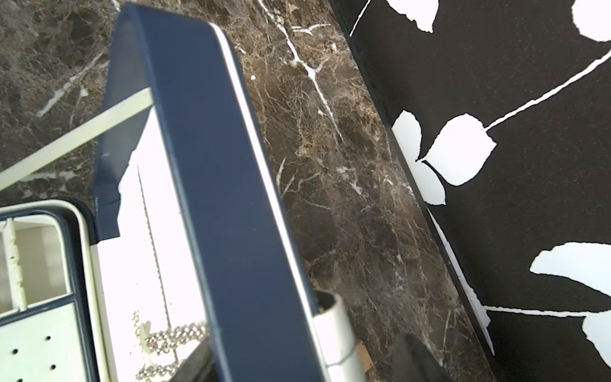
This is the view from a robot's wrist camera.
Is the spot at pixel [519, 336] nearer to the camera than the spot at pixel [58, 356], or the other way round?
spot at pixel [58, 356]
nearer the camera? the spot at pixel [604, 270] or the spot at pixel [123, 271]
spot at pixel [123, 271]
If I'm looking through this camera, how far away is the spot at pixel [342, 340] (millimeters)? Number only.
80
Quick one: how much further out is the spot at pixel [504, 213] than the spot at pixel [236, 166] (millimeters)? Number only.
242
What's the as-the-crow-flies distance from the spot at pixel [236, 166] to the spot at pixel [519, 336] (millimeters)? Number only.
412
